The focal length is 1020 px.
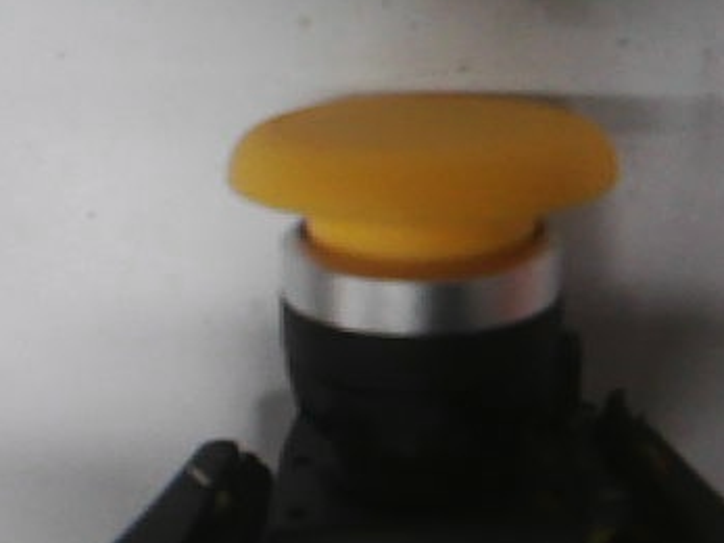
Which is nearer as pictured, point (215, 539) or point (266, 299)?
point (215, 539)

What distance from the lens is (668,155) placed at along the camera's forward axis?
11.7 cm

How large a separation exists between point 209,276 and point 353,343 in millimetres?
36

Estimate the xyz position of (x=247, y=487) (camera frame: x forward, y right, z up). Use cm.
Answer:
(10.3, -1.1, -2.1)

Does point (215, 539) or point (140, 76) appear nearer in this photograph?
point (215, 539)

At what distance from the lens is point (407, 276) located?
0.307 ft

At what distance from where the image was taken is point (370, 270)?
0.311 ft

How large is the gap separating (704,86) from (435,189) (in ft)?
0.14

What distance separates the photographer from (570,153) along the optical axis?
93mm

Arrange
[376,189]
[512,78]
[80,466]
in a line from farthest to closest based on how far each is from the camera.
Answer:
[80,466]
[512,78]
[376,189]

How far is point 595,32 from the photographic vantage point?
0.11m

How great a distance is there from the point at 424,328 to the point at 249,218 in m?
0.04

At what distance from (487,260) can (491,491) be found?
24 mm

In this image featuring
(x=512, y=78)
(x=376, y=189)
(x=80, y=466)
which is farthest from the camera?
(x=80, y=466)

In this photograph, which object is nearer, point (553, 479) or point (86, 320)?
point (553, 479)

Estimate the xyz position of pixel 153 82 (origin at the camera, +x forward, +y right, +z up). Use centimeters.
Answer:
(12.1, -2.4, 2.2)

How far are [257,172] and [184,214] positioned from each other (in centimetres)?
3.1

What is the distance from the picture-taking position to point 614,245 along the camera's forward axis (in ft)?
0.40

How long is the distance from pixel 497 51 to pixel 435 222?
0.03 metres

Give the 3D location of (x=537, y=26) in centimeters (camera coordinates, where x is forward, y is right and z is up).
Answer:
(11.4, 2.0, 2.8)

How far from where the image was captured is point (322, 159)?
0.09 m

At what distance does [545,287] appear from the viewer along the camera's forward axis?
9.9cm

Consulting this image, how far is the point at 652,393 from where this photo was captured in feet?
0.41
